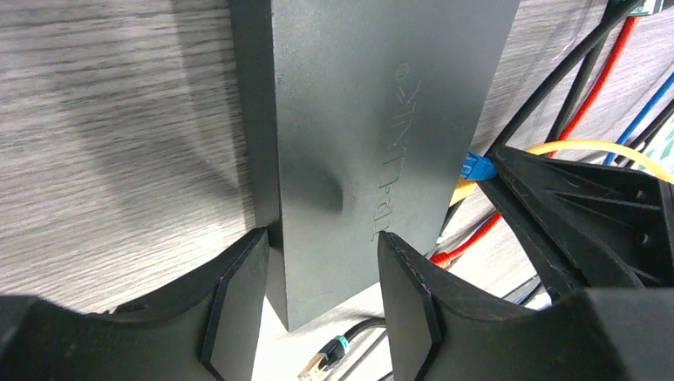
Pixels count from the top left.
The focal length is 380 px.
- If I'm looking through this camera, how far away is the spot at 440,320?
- Approximately 0.068 m.
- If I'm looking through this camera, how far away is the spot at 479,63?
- Approximately 0.141 m.
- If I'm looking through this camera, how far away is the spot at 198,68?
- Approximately 0.110 m.
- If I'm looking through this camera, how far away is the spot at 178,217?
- Approximately 0.139 m.
